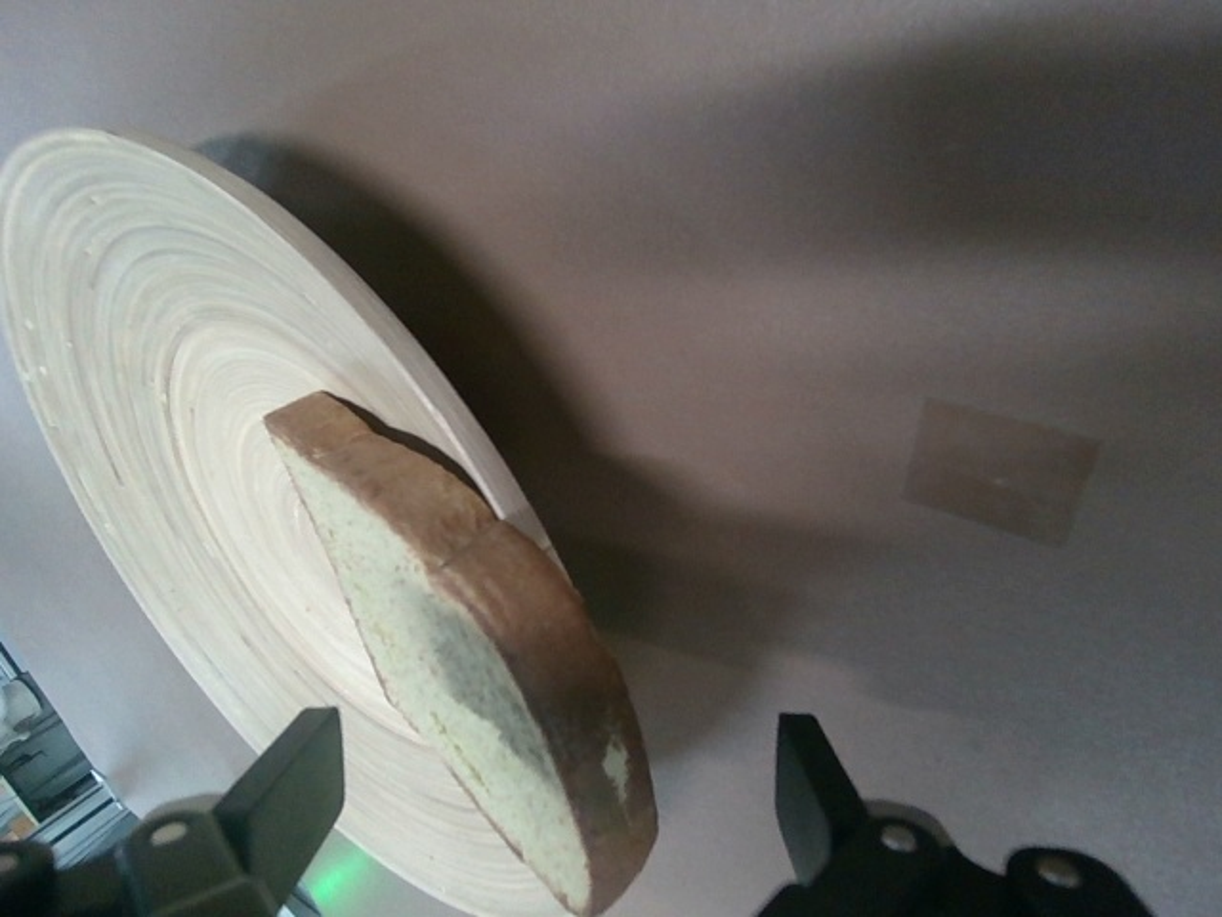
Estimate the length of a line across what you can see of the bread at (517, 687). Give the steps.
Actual size: about 14.7 cm
Opposite edges: (286, 408), (649, 845)
Apparent size = sqrt((649 - 286)^2 + (845 - 408)^2) = 568 px
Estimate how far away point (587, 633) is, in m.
0.146
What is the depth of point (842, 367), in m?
0.143
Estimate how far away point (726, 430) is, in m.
0.166
